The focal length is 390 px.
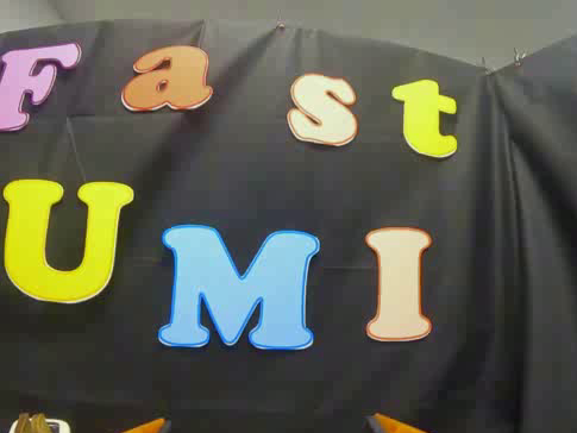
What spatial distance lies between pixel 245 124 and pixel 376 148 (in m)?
0.34

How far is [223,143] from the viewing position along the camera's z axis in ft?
2.94

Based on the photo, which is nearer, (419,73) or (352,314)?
(352,314)

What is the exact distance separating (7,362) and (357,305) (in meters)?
0.87

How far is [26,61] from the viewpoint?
850mm

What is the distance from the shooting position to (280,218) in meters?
0.87

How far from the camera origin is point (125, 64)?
0.90 meters

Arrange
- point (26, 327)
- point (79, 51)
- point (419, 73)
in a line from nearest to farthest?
point (26, 327) < point (79, 51) < point (419, 73)

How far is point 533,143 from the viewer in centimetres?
93.0

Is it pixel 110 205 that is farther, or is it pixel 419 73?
pixel 419 73

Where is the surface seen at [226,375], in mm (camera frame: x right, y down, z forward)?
(-136, 398, 775)

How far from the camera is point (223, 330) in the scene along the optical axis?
0.79 meters

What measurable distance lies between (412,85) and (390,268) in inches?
24.78

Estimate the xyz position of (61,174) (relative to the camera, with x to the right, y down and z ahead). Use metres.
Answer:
(-0.539, -0.132, 0.801)

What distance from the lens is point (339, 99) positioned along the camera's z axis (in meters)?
0.99

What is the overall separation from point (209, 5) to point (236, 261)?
1562 millimetres

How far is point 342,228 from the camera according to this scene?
89.2 cm

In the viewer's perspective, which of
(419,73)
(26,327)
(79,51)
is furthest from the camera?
(419,73)

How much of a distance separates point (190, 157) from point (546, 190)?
93.2 cm

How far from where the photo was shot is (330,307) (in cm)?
84.5

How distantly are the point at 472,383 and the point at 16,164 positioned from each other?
1.33 metres

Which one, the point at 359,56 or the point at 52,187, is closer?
the point at 52,187

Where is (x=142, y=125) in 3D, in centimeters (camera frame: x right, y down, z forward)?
(-34.8, -26.0, 86.2)
